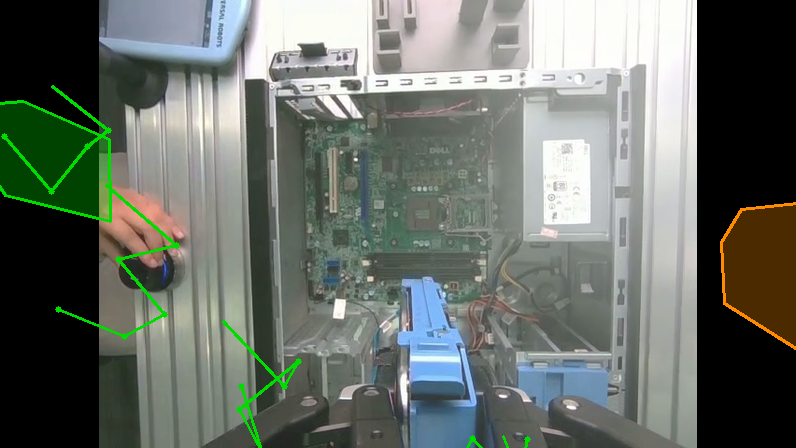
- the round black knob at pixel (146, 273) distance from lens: 49 centimetres
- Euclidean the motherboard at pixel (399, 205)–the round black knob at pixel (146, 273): 35 centimetres
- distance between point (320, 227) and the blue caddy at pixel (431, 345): 38 centimetres
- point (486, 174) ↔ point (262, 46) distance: 36 centimetres
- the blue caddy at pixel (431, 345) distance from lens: 14 centimetres
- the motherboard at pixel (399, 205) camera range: 49 centimetres
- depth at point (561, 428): 10 centimetres
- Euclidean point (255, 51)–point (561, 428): 56 centimetres
